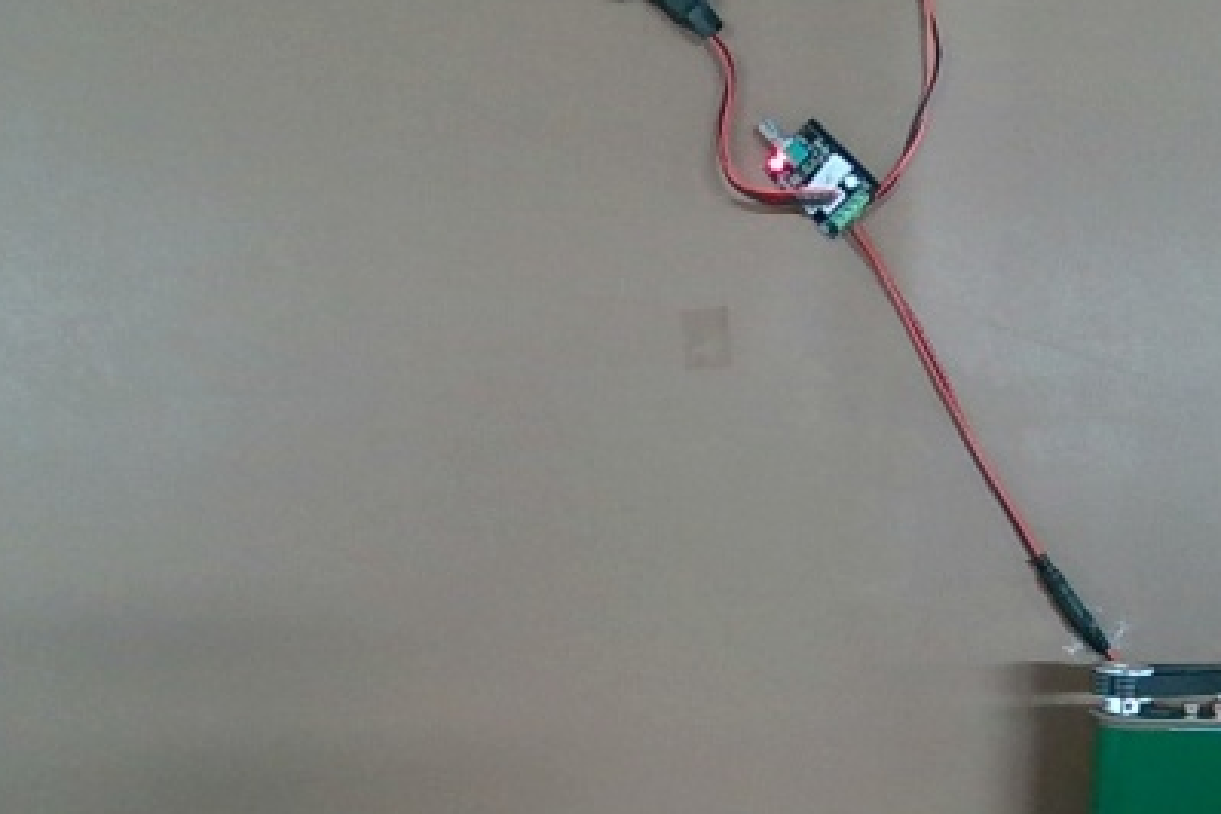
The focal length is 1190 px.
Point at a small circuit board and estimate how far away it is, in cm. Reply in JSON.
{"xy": [803, 157], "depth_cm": 58.0}
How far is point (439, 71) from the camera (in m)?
0.576
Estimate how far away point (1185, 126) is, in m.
0.592
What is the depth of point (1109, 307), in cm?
59.7
